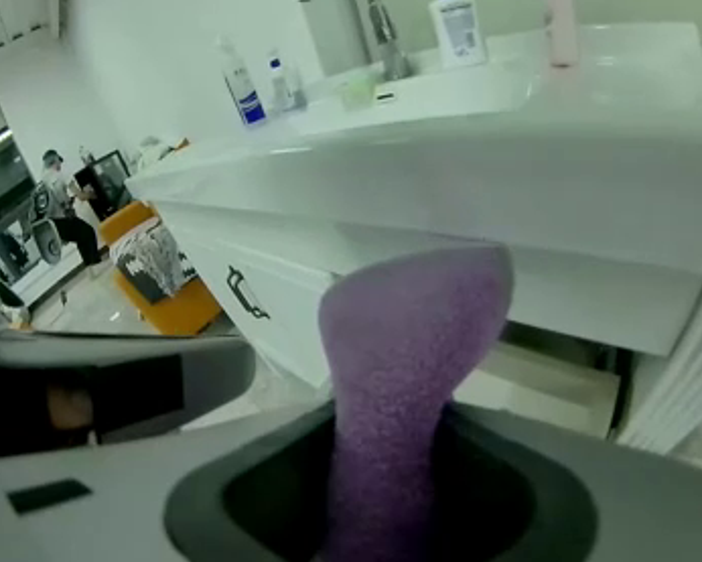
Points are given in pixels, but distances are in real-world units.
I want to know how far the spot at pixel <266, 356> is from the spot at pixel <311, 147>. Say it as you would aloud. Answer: ninety-one centimetres
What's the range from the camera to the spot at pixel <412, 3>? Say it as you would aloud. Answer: fifty-six centimetres
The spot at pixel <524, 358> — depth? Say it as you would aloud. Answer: twenty-four centimetres
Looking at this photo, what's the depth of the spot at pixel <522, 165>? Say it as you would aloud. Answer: eight centimetres
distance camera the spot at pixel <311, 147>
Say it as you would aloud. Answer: fifteen centimetres
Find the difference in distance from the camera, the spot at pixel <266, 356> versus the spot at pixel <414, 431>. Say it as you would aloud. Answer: eighty-eight centimetres
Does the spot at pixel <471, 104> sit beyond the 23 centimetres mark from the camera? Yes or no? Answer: yes
